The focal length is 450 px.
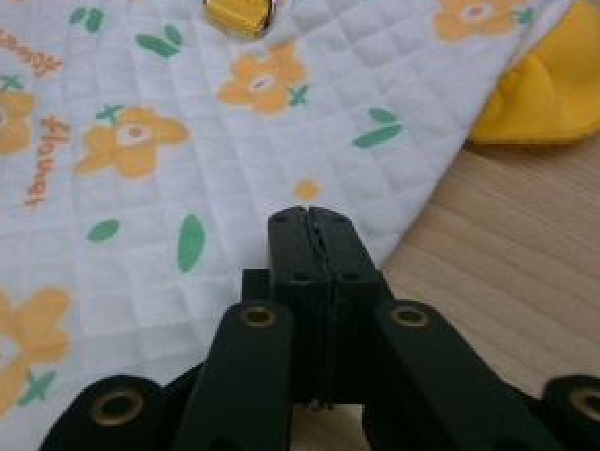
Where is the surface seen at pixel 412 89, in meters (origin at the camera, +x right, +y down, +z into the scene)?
(0.032, -0.040, 0.131)

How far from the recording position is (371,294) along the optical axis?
7.5 cm

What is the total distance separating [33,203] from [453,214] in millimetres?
115

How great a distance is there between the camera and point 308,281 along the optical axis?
7.5cm

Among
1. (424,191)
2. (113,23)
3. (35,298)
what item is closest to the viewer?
(35,298)

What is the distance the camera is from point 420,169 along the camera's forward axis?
0.122 metres

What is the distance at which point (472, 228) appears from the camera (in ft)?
0.411

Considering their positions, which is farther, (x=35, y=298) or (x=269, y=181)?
(x=269, y=181)

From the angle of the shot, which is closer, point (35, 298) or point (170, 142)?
point (35, 298)

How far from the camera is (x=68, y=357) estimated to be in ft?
0.304

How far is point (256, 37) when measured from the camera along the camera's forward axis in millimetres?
146

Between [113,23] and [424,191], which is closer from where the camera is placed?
[424,191]

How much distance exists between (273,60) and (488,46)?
6.4 cm

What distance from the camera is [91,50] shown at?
5.54 inches

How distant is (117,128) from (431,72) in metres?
0.092

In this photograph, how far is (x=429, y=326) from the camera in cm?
6.9

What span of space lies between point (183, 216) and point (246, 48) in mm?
66

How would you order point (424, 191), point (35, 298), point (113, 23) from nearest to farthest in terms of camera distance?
point (35, 298), point (424, 191), point (113, 23)

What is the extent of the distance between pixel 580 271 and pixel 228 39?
125 millimetres

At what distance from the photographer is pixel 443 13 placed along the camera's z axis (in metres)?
0.136

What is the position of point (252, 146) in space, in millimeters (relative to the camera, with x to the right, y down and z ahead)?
(-14, -23, 129)

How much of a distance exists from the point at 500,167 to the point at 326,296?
0.283 feet

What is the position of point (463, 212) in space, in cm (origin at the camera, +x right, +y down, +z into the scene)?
(4.5, -0.4, 12.8)
